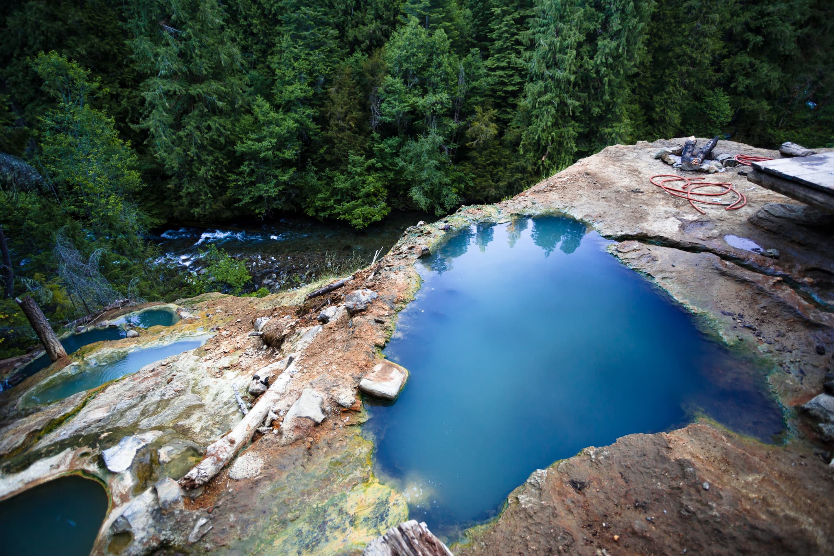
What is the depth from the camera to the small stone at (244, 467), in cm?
336.3
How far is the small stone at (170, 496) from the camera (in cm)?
302.9
